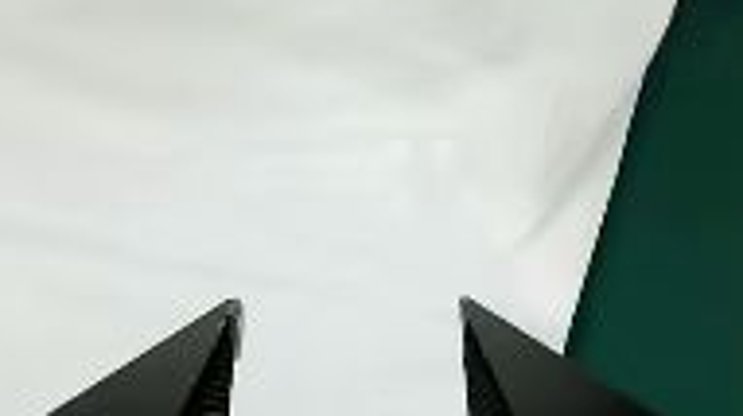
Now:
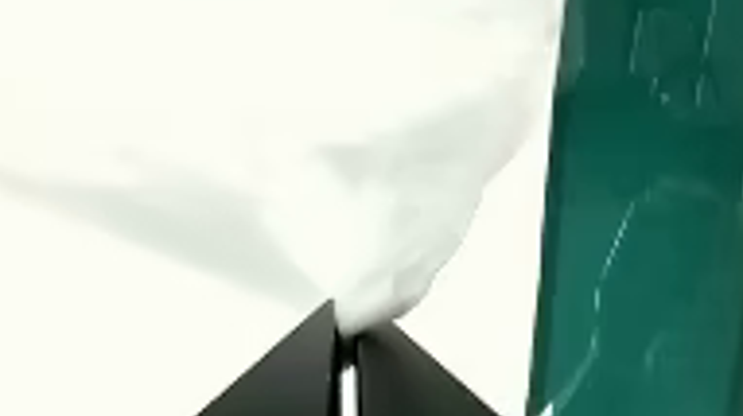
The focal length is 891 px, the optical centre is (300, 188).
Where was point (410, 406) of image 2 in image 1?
on the gripper
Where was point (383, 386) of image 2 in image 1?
on the gripper
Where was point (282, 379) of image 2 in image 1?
on the gripper
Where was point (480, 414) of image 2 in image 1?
on the gripper
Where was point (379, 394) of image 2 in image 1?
on the gripper
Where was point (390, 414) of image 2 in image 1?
on the gripper
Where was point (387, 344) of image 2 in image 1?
on the gripper
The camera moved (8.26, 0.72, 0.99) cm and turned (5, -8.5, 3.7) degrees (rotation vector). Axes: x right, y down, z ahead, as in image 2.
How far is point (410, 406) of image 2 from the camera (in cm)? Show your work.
Match in image 1: it moves with the camera, so can't triangulate
Depth ≈ 12.1 cm
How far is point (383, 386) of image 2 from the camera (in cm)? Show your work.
Match in image 1: it moves with the camera, so can't triangulate
Depth ≈ 13.0 cm
